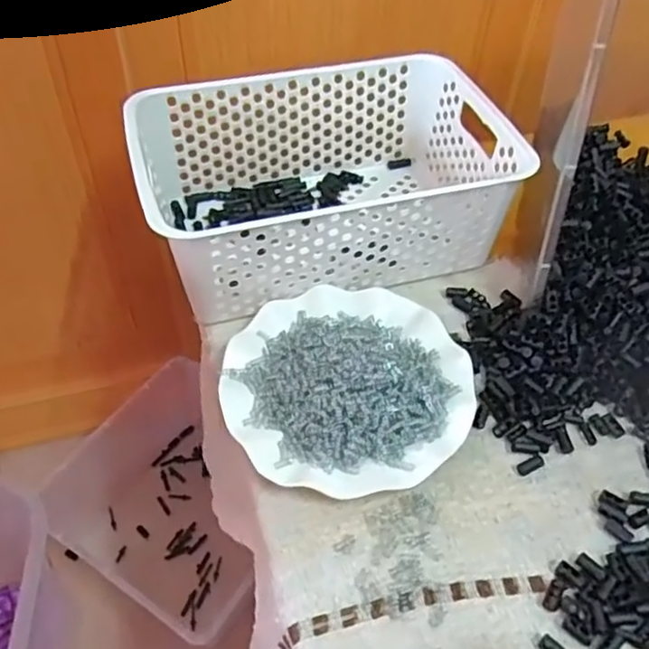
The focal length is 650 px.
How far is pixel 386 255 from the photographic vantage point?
0.535 m

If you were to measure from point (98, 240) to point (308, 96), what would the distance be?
306 mm

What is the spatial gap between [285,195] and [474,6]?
11.47 inches

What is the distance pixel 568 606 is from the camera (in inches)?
15.66

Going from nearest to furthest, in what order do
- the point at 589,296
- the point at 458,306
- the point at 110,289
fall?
the point at 589,296
the point at 458,306
the point at 110,289

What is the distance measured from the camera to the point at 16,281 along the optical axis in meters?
0.779

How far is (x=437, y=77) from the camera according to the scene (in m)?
0.621

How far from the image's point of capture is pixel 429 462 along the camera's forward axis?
0.444 m

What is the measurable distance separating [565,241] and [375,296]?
15.7 centimetres

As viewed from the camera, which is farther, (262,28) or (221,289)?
(262,28)

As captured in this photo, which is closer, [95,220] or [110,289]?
[95,220]

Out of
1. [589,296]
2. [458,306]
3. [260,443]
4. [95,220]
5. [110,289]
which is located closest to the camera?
[260,443]

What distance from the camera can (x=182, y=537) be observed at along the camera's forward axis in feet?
3.050

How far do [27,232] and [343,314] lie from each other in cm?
41.4

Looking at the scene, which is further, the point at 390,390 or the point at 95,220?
the point at 95,220

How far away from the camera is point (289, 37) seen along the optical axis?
669 mm

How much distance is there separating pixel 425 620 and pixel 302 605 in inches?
2.95

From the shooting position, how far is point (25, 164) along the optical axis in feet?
2.213

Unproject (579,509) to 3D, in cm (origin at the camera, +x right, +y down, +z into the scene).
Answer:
(17.4, 12.6, 44.3)

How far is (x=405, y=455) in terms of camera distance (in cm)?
44.9

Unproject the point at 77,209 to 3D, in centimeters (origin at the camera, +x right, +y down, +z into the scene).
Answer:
(-27.4, -12.8, 72.2)

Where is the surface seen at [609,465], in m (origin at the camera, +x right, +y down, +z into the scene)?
(0.205, 0.102, 0.468)

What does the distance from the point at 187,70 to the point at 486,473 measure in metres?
0.481
